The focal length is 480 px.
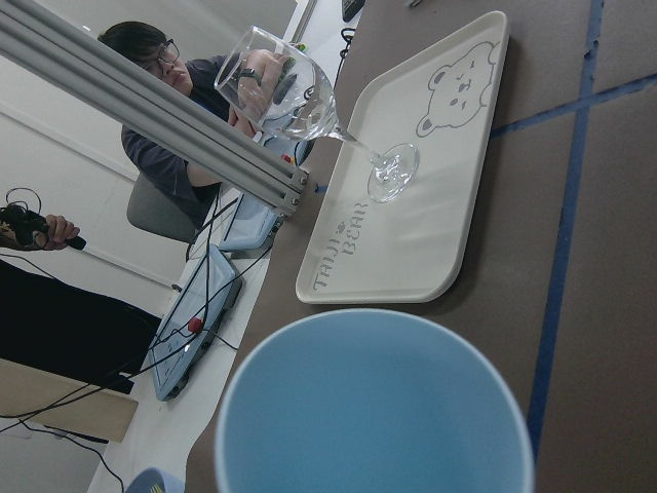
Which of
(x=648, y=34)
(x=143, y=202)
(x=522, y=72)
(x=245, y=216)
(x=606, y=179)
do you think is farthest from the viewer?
(x=143, y=202)

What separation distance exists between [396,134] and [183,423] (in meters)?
0.638

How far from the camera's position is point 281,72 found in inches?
16.03

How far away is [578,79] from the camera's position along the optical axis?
36.8 centimetres

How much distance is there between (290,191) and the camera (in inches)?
24.97

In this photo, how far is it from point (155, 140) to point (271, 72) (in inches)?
8.43

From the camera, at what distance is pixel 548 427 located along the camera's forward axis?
272 millimetres

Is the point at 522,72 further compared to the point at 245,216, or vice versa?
the point at 245,216

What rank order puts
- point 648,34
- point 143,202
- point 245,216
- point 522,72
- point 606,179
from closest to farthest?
point 606,179
point 648,34
point 522,72
point 245,216
point 143,202

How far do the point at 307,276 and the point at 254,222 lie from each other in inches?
17.16

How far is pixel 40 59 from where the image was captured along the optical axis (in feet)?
1.601

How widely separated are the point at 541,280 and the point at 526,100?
0.563 ft

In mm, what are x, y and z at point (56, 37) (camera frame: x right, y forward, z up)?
(-281, 491, 219)

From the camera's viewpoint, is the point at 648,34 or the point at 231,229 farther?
the point at 231,229

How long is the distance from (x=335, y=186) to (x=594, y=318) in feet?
1.158

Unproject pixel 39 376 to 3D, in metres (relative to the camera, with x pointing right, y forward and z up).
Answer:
(-0.590, 0.969, -0.259)

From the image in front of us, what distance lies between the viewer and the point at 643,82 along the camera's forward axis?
1.059 feet

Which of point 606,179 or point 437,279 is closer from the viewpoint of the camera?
point 606,179

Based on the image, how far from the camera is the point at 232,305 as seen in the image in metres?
0.911

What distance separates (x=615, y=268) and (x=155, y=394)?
0.953 m

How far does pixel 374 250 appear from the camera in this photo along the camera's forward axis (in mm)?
472

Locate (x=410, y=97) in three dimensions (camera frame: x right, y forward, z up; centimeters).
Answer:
(9.3, 54.9, 17.5)

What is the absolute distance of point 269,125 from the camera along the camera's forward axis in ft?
1.376
